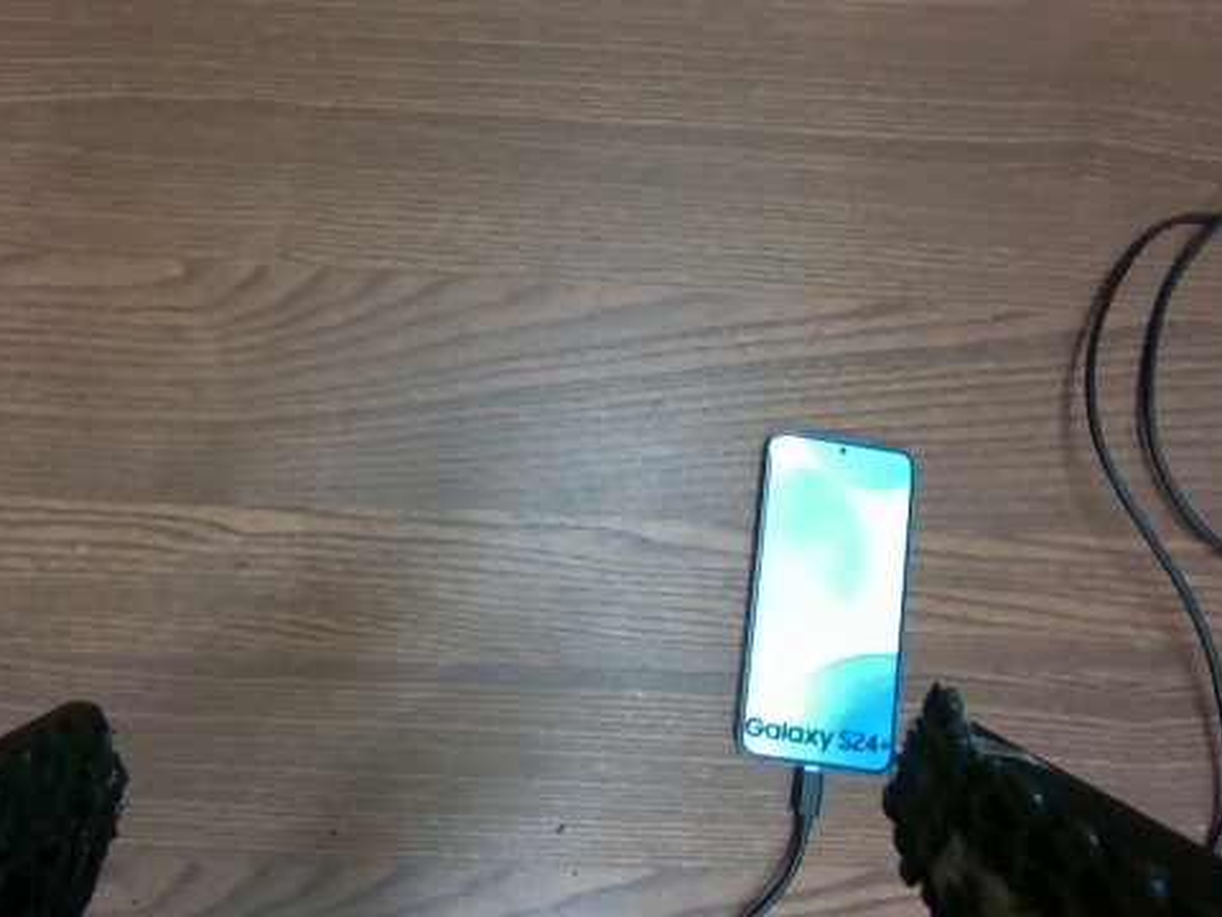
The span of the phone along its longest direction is 15.5 cm.
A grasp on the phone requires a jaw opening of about 7.5 cm.
